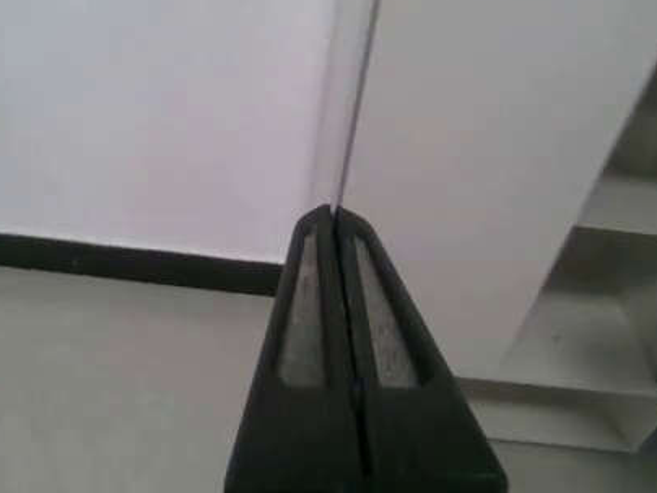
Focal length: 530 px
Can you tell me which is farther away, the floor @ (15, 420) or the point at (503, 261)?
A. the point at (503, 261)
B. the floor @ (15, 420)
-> B
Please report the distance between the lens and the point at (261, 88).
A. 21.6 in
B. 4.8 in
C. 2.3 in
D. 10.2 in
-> A
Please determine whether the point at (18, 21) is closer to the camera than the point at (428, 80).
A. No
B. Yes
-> A
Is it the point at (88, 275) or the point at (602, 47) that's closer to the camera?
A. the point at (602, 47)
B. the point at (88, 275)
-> A
